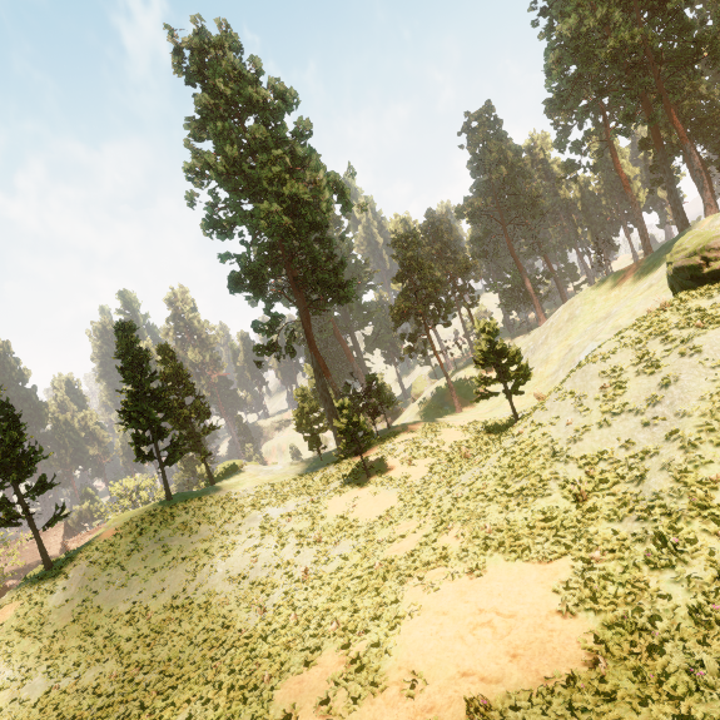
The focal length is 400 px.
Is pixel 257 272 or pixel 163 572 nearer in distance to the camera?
pixel 163 572

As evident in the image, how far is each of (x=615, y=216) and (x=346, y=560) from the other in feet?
263

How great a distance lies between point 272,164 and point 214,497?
29.2 meters

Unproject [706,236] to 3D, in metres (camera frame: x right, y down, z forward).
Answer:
(16.79, -6.03, 19.66)

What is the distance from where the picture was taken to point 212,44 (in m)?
35.1

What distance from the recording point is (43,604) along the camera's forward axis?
84.8ft

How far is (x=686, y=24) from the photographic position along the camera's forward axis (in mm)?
38518

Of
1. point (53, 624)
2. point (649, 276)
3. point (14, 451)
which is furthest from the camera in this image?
point (649, 276)

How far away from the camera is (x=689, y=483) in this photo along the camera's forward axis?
39.0ft

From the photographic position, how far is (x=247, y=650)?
16841mm

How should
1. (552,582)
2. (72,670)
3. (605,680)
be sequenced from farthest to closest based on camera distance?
1. (72,670)
2. (552,582)
3. (605,680)

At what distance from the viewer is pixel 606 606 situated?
1061cm

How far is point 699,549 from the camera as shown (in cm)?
1037

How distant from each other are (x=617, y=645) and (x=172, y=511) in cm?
3202

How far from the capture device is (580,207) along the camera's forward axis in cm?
7739

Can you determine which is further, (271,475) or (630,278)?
(630,278)

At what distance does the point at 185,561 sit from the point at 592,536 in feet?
82.7

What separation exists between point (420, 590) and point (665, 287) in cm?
3589

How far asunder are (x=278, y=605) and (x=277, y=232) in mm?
26236

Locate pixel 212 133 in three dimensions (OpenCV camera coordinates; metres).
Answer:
(-12.47, -19.10, 33.27)

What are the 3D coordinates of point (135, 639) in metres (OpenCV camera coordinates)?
(-12.59, 15.64, 22.43)

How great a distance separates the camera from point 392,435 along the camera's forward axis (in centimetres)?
3780

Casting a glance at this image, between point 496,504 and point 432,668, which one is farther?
point 496,504
